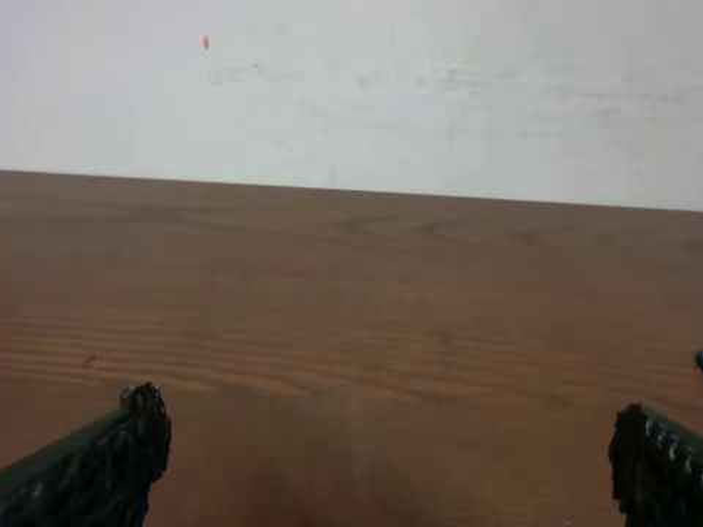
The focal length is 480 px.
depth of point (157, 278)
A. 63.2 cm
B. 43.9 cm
B
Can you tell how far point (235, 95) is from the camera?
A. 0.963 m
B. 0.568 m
B
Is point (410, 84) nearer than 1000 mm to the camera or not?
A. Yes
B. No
A
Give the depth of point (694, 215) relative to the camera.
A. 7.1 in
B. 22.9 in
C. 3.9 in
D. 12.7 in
B
